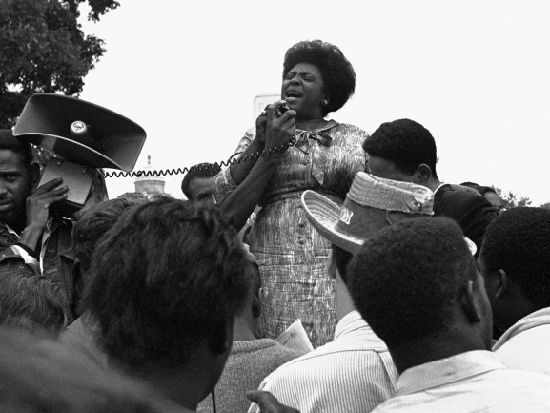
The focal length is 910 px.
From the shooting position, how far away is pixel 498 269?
3.33 meters

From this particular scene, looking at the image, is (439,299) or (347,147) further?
(347,147)

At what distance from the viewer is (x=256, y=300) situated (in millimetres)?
3739

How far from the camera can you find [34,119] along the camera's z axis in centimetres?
434

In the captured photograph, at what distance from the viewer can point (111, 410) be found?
90 centimetres

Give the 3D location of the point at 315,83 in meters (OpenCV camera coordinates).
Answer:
(0.20, -0.62, 4.59)

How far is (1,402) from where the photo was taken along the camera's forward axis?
34.0 inches

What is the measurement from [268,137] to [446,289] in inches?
79.7

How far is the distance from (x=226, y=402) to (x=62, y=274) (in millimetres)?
1317

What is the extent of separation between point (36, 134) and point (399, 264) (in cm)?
243

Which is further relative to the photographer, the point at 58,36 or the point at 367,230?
the point at 58,36

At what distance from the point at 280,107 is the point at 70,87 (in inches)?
574

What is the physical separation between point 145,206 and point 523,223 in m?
1.62

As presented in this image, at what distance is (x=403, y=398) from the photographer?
2.34m

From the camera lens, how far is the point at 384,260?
242 centimetres

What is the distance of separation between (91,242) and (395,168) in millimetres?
1759

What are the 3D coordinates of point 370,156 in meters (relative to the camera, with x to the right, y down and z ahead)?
(0.47, -0.24, 4.50)

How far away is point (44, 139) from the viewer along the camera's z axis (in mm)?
4355

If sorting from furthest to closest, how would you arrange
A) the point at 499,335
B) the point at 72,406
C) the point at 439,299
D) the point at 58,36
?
the point at 58,36
the point at 499,335
the point at 439,299
the point at 72,406

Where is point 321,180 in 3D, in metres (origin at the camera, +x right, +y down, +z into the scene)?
(0.22, -0.12, 4.30)

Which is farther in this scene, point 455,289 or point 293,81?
point 293,81

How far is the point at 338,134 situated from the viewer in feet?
14.7

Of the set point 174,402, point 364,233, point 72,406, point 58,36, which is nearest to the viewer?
point 72,406
